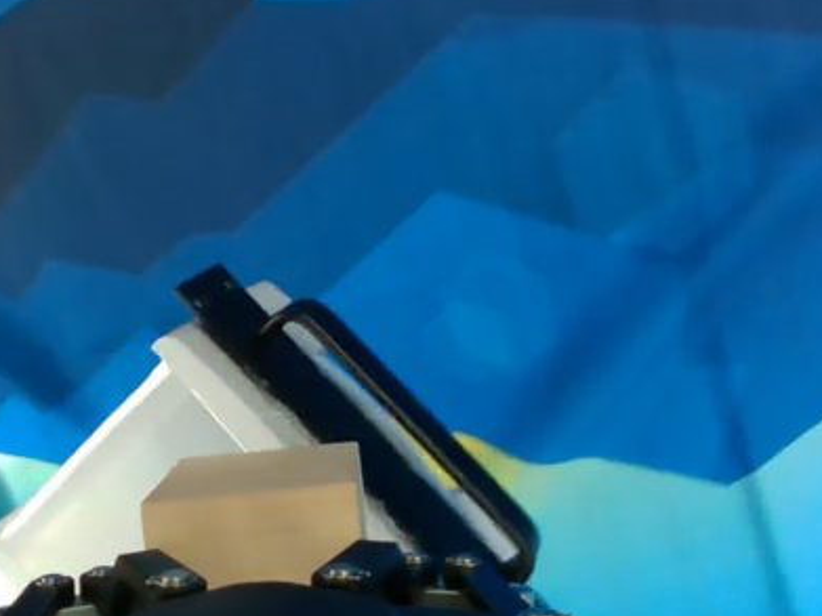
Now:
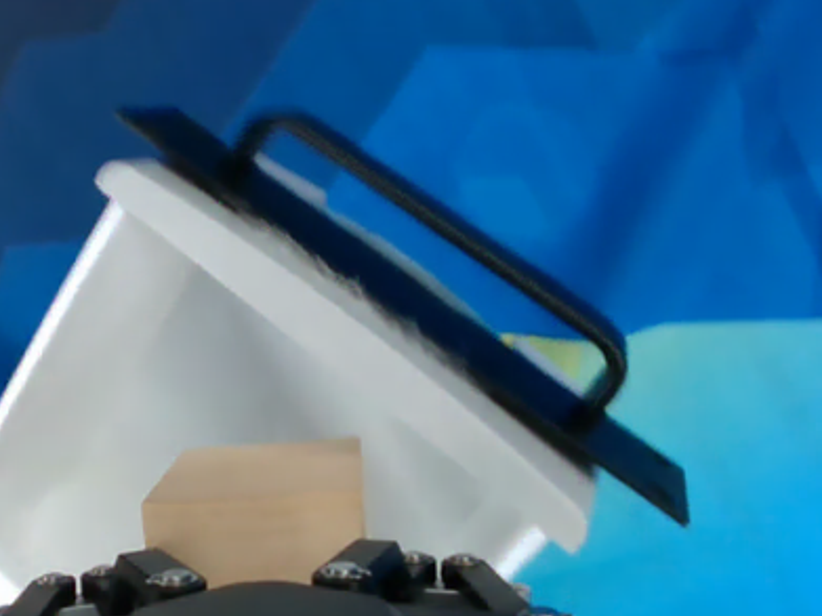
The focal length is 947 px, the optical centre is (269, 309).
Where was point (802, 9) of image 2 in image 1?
[753, 243]
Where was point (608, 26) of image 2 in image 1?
[594, 215]
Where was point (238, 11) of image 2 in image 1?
[285, 118]
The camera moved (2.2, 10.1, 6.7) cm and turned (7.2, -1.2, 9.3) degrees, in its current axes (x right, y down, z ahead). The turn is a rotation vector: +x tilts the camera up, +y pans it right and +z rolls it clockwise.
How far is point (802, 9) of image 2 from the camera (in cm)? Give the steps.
Same point in image 1: (753, 243)
Lens distortion: small
Corrected for the turn = (753, 243) rotated by (-7.2, 1.2, -9.3) degrees = (768, 282)
Shift in y = 282 - 9 = 273 px
Pixels from centre = 282 - 309 = -27 px
Depth = (focal length * move down - pixels from centre * move ahead) / shift = (947 * 10.1 - (-27) * 6.7) / 273 = (9564.7 - (-180.9)) / 273 = 9745.6 / 273 = 35.7 cm
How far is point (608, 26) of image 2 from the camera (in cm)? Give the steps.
Same point in image 1: (594, 215)
Lens distortion: small
Corrected for the turn = (594, 215) rotated by (-7.2, 1.2, -9.3) degrees = (604, 281)
Shift in y = 281 - 26 = 255 px
Pixels from centre = 281 - 309 = -28 px
Depth = (focal length * move down - pixels from centre * move ahead) / shift = (947 * 10.1 - (-28) * 6.7) / 255 = (9564.7 - (-187.6)) / 255 = 9752.3 / 255 = 38.2 cm
